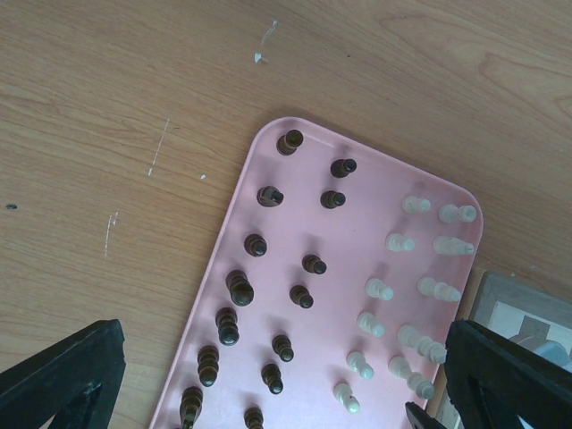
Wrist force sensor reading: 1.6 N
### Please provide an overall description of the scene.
A pink, rounded-corner board or tray lies on a light brown wooden surface, holding rows of small dark brown and whitish stepped pieces. A grey container is partly visible at the right, and dark gripper fingers enter from the lower left and lower right. The wooden surface bears a few pale scratches and marks.

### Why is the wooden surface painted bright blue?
It is not blue; it is light brown.

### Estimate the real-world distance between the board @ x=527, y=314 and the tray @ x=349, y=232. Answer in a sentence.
It comes to 18.2 cm.

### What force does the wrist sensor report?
1.6 N

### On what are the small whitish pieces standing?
The small whitish pieces are on the pink board or tray.

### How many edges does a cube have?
Twelve edges.

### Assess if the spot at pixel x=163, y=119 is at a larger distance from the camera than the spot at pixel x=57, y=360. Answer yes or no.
yes

